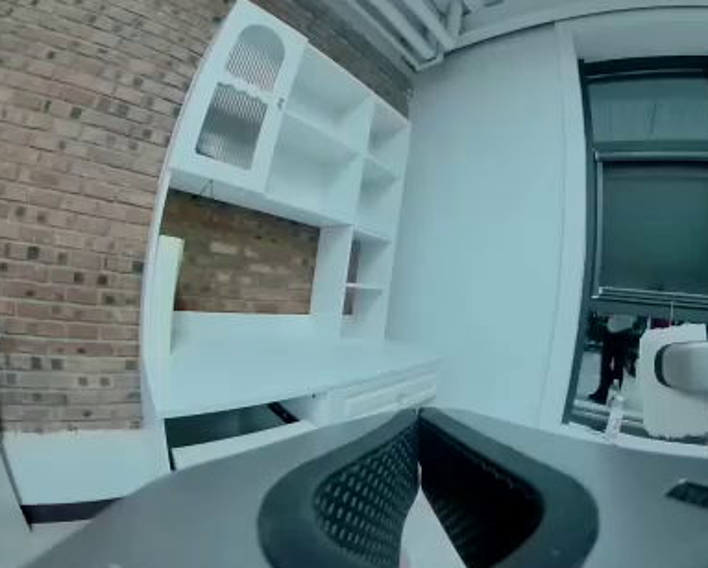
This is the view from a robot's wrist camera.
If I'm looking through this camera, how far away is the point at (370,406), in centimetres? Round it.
Approx. 81 centimetres
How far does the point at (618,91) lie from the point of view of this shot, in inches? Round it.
Approx. 39 inches
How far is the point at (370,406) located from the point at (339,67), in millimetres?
Approx. 1291 millimetres
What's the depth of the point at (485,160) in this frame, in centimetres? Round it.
Approx. 132 centimetres
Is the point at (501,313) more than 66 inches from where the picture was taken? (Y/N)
N
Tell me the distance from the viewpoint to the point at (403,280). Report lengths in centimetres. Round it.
Approx. 161 centimetres
